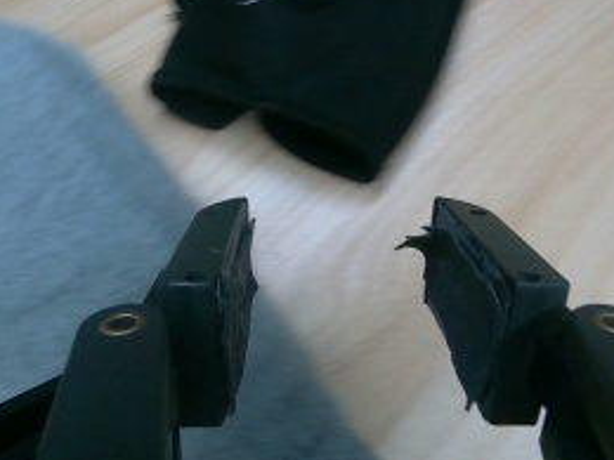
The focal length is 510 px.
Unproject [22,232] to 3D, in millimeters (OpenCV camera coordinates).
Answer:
(-91, 1, 163)

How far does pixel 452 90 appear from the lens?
0.601 ft

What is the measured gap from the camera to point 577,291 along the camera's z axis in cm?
15.4

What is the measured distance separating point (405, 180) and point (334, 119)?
0.033 meters

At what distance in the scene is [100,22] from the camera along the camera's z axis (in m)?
0.200

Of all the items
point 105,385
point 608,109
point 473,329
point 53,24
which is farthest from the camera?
point 53,24

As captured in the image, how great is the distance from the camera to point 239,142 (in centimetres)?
17.7

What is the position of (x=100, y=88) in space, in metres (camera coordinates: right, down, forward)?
(-0.075, -0.051, 0.187)

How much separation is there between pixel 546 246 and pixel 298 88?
9.1 centimetres

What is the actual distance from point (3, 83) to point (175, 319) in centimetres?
15.5

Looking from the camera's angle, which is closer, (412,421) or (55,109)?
(412,421)

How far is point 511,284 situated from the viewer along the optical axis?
0.258ft

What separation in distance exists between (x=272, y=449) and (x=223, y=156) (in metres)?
0.095

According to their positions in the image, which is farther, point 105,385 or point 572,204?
point 572,204

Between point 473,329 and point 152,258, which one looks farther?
point 152,258

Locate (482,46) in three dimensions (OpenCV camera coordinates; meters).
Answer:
(0.065, -0.068, 0.191)

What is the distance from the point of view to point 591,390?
0.209 feet

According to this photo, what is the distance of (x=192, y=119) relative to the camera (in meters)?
0.180

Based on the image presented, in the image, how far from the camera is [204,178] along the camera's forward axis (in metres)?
0.172

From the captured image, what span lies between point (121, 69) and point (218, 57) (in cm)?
4.4

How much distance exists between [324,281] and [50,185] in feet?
0.314

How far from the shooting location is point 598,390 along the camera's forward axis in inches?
2.45

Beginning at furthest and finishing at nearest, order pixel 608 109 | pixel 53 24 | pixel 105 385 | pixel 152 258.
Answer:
pixel 53 24 → pixel 608 109 → pixel 152 258 → pixel 105 385
